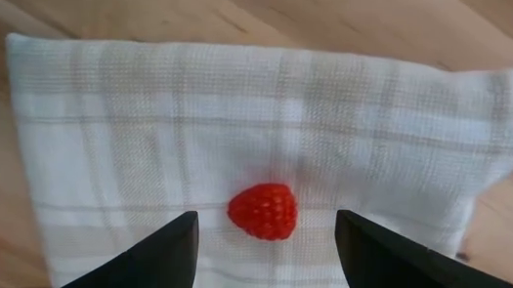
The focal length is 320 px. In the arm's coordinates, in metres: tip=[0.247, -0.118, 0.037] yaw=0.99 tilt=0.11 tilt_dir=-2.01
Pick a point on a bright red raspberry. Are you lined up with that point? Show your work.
Bright red raspberry: at (263, 212)
Where the gripper would land: (272, 203)
Offset right in the picture ≈ -0.004 m
Offset up in the picture ≈ -0.004 m
Picture right, in the arm's axes = (cos(yaw), sin(yaw)) = (cos(0.99), sin(0.99)) = (0.549, 0.836)
Picture up, in the arm's axes = (-sin(yaw), cos(yaw)) = (-0.836, 0.549)
Move = offset right · picture right + offset up · picture up = -0.004 · (0.549, 0.836) + (-0.004) · (-0.836, 0.549) = (0.001, -0.006) m
New position = tip + move = (0.247, -0.118) + (0.001, -0.006) = (0.248, -0.124) m
Length of the move = √(0.001² + (-0.006)²) = 0.006 m
Lined up (within 0.02 m)? 0.006 < 0.02, so yes
